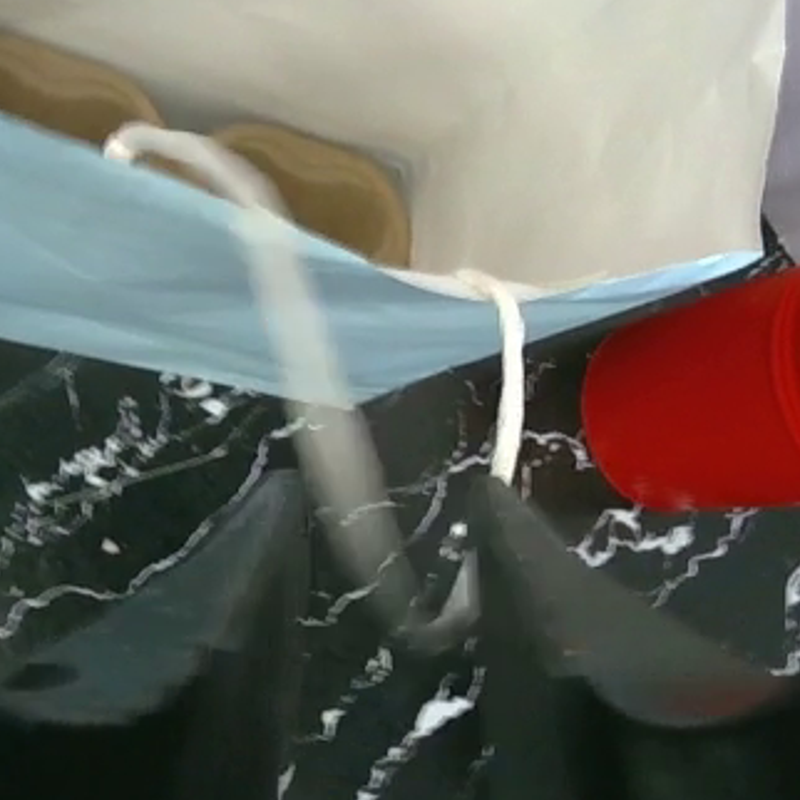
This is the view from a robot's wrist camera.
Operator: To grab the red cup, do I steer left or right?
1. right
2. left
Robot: 1.
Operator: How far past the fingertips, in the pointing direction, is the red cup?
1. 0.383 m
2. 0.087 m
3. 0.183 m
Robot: 3.
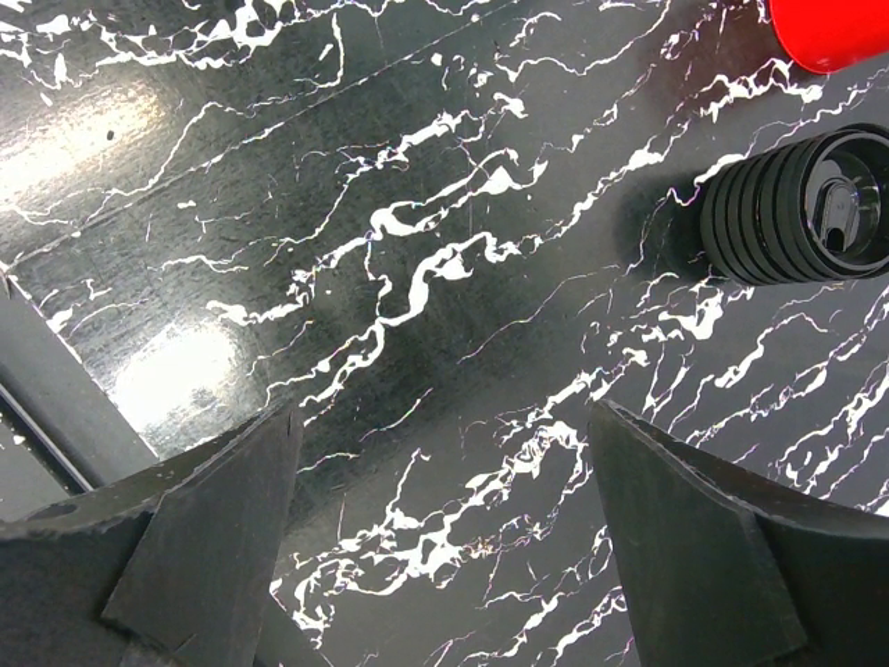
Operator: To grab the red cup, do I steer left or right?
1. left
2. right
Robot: 2.
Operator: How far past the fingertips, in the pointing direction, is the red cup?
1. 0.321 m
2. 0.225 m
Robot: 1.
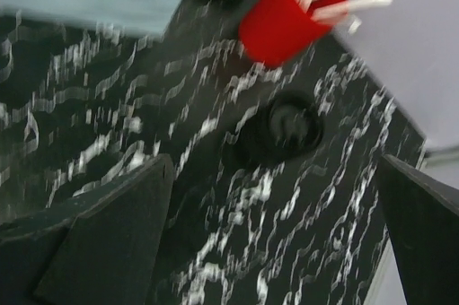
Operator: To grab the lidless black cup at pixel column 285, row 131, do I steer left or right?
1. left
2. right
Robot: 2.
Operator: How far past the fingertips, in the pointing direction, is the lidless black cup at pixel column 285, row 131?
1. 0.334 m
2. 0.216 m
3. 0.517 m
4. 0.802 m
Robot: 2.
